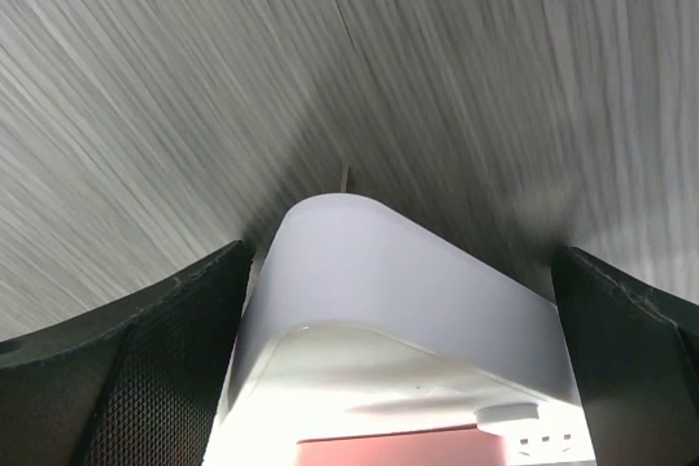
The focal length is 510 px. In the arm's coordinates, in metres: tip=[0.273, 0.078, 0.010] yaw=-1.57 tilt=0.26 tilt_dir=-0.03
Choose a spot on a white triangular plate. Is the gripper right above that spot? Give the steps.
White triangular plate: pixel (390, 284)
Spot straight below the gripper: (404, 257)
Error right in the image ≈ -0.003 m
Error up in the image ≈ 0.026 m (measured in the arm's xy plane; from this camera angle, the point appears below the landing spot)
Image right, in the arm's axes = (cos(yaw), sin(yaw)) = (cos(-1.57), sin(-1.57)) = (0.001, -1.000)
Image up, in the arm's axes = (-sin(yaw), cos(yaw)) = (1.000, 0.001)
Move = error right * image right + error up * image up = -0.003 * (0.001, -1.000) + 0.026 * (1.000, 0.001) = (0.026, 0.003) m
New position = tip + move = (0.273, 0.078) + (0.026, 0.003) = (0.299, 0.081) m
Length of the move = sqrt(0.026^2 + 0.003^2) = 0.026 m
Lined up (within 0.02 m)? 0.026 >= 0.02, so no
